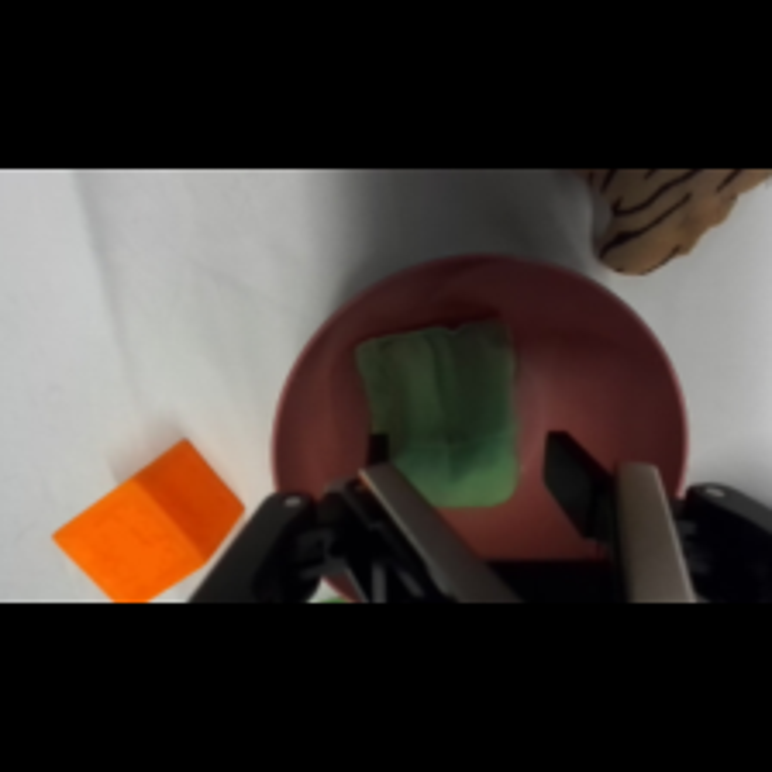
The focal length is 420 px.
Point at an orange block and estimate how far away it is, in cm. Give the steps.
Pixel: (153, 525)
Opposite edges: (122, 486), (185, 573)
Span in pixels = √((185 - 122)² + (573 - 486)²) = 107 px
Actual span ≈ 5.2 cm
Distance from the camera = focal length · actual span / span in pixels = 420 · 5.2 / 107 = 20.4 cm
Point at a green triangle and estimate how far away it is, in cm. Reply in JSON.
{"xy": [442, 415], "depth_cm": 19.1}
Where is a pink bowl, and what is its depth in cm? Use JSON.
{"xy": [604, 363], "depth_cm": 19.4}
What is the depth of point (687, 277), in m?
0.212
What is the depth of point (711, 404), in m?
0.227
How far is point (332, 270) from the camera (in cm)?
21.8
